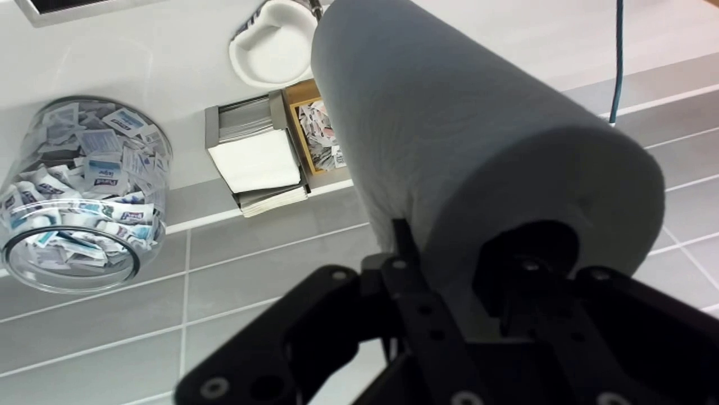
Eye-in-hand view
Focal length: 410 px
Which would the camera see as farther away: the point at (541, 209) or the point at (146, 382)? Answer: The point at (146, 382)
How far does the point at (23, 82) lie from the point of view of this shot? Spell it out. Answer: Six hundred twenty-seven millimetres
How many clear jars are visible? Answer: There is one clear jar visible.
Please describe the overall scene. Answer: A black gripper is positioned at a large white paper roll above a light surface beside grey tiles. Nearby are a clear jar filled with small packets, a holder containing white paper, and a small wooden-coloured box with more packets. A stack of white, shallow paper items lies near the top of the view.
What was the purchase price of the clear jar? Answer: The price of the clear jar cannot be determined from the photo.
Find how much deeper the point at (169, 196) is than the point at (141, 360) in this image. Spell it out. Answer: One hundred ninety-three millimetres
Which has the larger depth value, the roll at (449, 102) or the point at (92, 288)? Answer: The point at (92, 288)
